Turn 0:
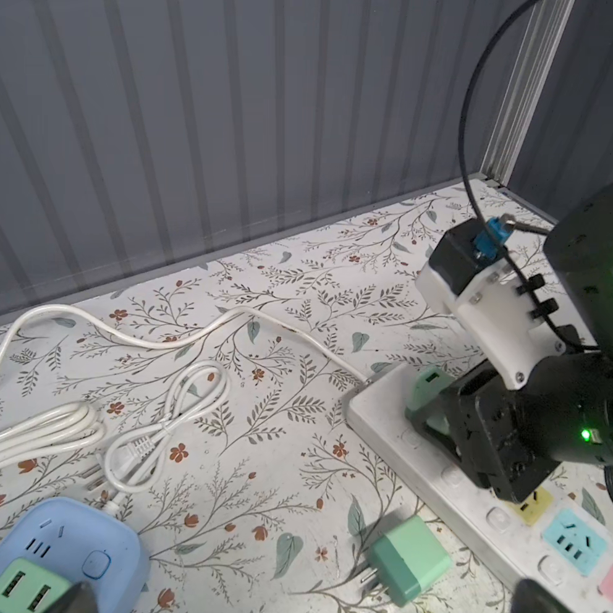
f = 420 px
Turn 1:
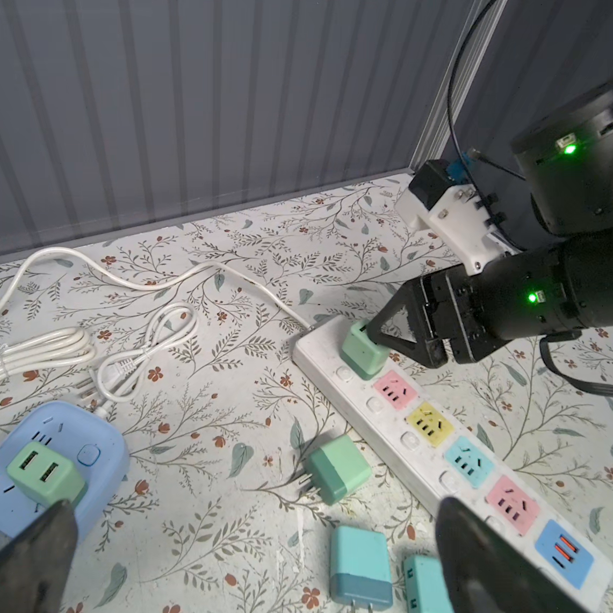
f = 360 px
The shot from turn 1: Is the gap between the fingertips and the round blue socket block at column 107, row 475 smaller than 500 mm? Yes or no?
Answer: yes
